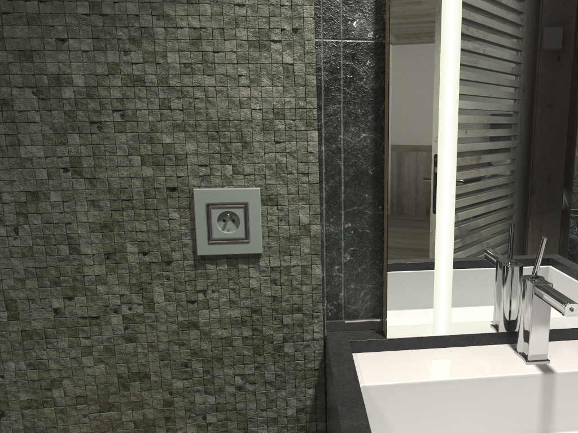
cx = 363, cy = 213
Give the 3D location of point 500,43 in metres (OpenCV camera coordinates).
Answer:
(0.26, -0.32, 0.92)

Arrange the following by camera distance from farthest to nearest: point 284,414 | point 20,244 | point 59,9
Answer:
point 284,414 → point 20,244 → point 59,9

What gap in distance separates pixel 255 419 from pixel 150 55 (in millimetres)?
744

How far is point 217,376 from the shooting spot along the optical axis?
1.00 meters

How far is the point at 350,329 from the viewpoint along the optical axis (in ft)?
3.37

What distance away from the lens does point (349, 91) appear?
940 mm

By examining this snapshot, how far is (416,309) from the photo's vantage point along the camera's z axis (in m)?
0.99

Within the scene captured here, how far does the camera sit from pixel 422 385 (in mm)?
881

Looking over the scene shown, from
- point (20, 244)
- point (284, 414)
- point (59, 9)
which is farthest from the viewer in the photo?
point (284, 414)

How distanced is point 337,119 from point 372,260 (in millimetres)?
291

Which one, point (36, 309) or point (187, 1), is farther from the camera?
point (36, 309)

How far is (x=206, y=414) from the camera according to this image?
3.32 ft

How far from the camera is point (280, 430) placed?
1.04 metres

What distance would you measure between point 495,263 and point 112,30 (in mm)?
831

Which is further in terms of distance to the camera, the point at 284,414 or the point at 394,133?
the point at 284,414

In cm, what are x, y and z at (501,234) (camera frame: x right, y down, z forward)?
(28, 4, 98)

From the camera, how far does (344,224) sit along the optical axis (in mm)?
985

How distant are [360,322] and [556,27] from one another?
27.2 inches

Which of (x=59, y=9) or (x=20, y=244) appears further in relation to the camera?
(x=20, y=244)

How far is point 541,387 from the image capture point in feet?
3.00

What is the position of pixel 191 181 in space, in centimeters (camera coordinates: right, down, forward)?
(-32, -6, 93)

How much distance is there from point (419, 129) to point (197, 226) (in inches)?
18.0

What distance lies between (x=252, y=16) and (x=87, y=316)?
65cm
